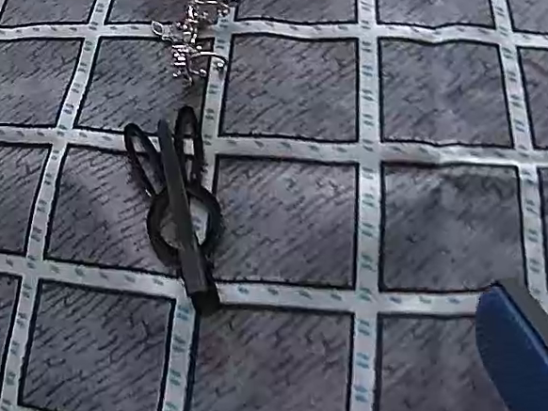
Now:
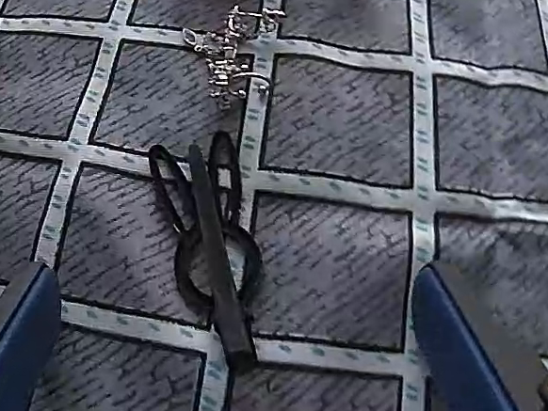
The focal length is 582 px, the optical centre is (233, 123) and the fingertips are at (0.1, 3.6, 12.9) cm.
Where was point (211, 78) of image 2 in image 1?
[173, 61]
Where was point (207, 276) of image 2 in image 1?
[174, 232]
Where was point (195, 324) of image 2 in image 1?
[165, 274]
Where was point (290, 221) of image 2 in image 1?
[247, 179]
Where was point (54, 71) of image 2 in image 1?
[43, 69]
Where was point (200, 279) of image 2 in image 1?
[169, 235]
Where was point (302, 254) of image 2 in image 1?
[257, 206]
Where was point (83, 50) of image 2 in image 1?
[68, 49]
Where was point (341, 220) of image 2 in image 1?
[292, 175]
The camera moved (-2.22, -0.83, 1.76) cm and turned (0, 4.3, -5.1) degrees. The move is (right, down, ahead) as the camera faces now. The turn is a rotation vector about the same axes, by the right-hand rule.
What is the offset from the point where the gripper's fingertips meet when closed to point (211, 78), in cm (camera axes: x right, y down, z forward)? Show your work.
Same point in image 1: (173, 61)
Lens distortion: small
With the camera's turn undone = (173, 61) rotated by (0, -4.3, 5.1) degrees = (134, 53)
Disparity in x = 134 − 211 = -77 px
Pixels from centre = 134 − 233 = -99 px
Depth = (focal length × move right − pixels from centre × move ahead) ÷ disparity = (582 × (-2.22) − (-99) × 1.76) ÷ (-77) = (-1292.04 − (-174.24)) ÷ (-77) = -1117.8 ÷ (-77) = 14.5 cm
Right of the camera = (x − centre x) × depth ÷ focal length = (211 − 233) × 14.5 ÷ 582 = -0.5 cm
Down from the camera = (y − centre y) × depth ÷ focal length = (78 − 123) × 14.5 ÷ 582 = -1.1 cm
From the fingertips = (right, down, depth) − fingertips = (-0.5, -1.1, 14.5) − (0.1, 3.6, 12.9) = (-0.6, -4.7, 1.6) cm
Between the fingers? no
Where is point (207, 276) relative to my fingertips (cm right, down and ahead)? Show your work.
Same point in image 1: (174, 232)
Lens distortion: small
With the camera's turn undone = (174, 232) rotated by (0, -4.3, 5.1) degrees = (120, 226)
Disparity in x = 120 − 207 = -87 px
Pixels from centre = 120 − 233 = -113 px
Depth = (focal length × move right − pixels from centre × move ahead) ÷ disparity = (582 × (-2.22) − (-113) × 1.76) ÷ (-87) = (-1292.04 − (-198.88)) ÷ (-87) = -1093.16 ÷ (-87) = 12.6 cm
Right of the camera = (x − centre x) × depth ÷ focal length = (207 − 233) × 12.6 ÷ 582 = -0.6 cm
Down from the camera = (y − centre y) × depth ÷ focal length = (276 − 123) × 12.6 ÷ 582 = 3.3 cm
From the fingertips = (right, down, depth) − fingertips = (-0.6, 3.3, 12.6) − (0.1, 3.6, 12.9) = (-0.7, -0.3, -0.3) cm
Between the fingers? yes
